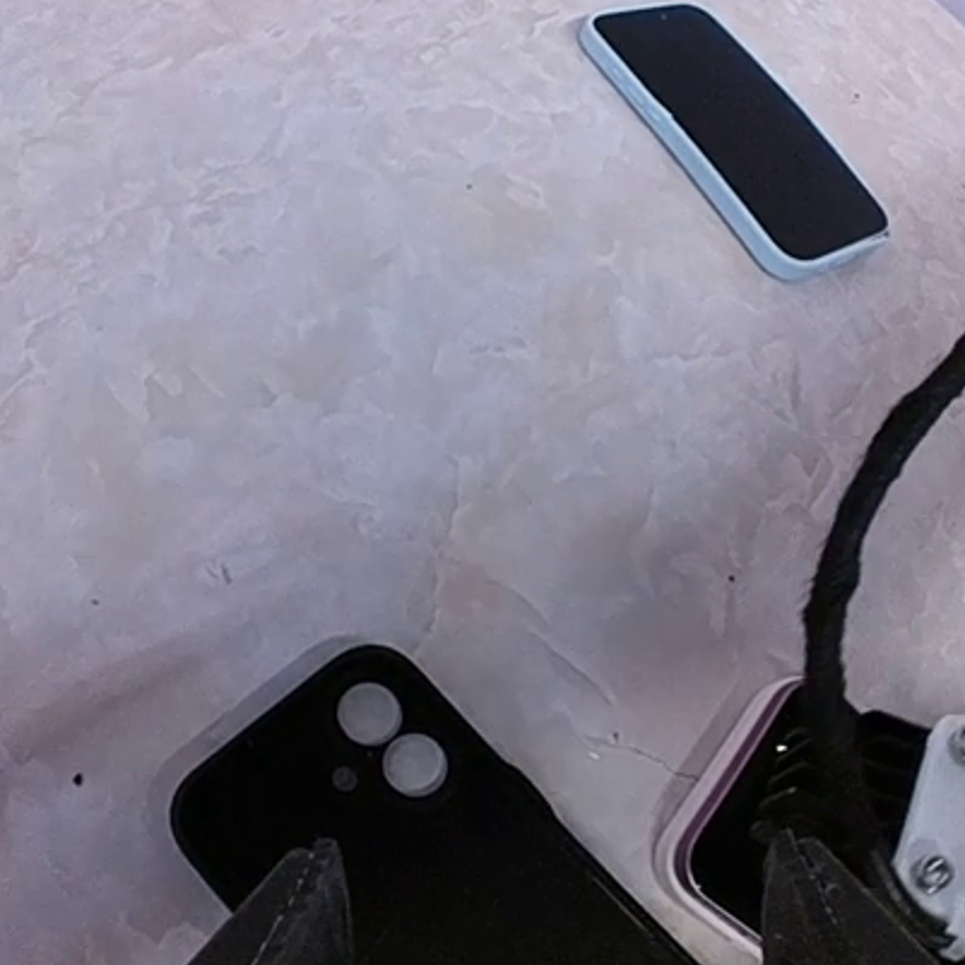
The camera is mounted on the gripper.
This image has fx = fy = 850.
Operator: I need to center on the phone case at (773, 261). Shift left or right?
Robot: Hmm, right.
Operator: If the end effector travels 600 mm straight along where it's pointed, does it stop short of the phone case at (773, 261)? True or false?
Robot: false
